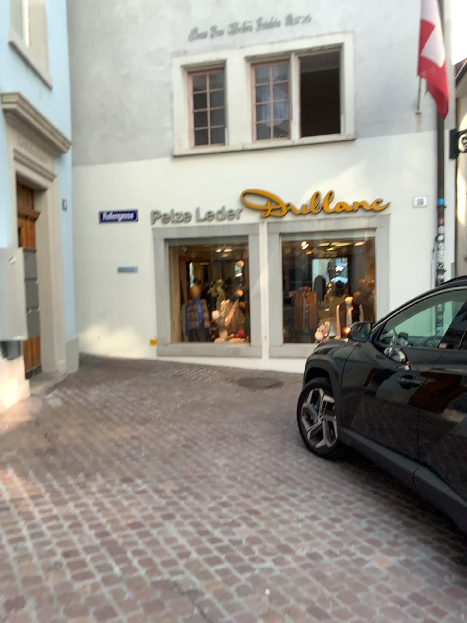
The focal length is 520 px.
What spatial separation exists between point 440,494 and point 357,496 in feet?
2.22

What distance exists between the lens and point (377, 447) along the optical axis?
348cm

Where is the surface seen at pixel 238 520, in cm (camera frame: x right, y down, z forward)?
(2, 128, 312)

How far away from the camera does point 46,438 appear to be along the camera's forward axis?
174 inches

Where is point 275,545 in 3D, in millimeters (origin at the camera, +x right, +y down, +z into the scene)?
(224, 1305, 2857)

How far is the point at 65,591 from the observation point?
89.6 inches

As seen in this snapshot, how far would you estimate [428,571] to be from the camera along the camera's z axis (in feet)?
8.95

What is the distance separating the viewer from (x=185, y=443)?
4.56 m

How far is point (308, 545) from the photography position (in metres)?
2.90

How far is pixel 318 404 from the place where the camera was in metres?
4.64

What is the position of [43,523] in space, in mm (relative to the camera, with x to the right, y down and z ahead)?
(-1071, 1199, 2893)

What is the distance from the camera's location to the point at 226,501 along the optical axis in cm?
339

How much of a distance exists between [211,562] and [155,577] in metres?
0.31

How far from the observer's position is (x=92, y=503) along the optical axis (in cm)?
319
